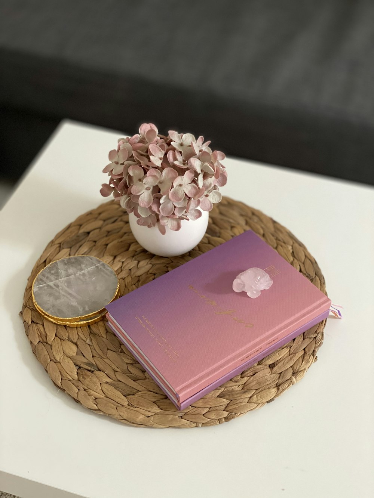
80 in: is the marble coaster seen at [75, 290] farther than that from the camera?
No.
I'd like the distance from the camera to the woven seagrass placemat seen at [111, 359]. Measure in inches. Tell me briefly.
Somewhere near 36.4 in.
From the viewpoint of this shot, is the pink book seen at [214, 318] under 30 in away?
No.
Estimate how far from the lens the white ceramic vase seen at [170, 236] is. Measure in inches. Tell me briefly.
Depth: 38.5 in.
Range to the spot at pixel [228, 305] in inches? Tell me briefly.
Looks like 36.6 in.
Need depth of the spot at pixel [366, 382] from the camera. Measure in inches. Tell me briefly.
Roughly 36.9 in from the viewpoint.
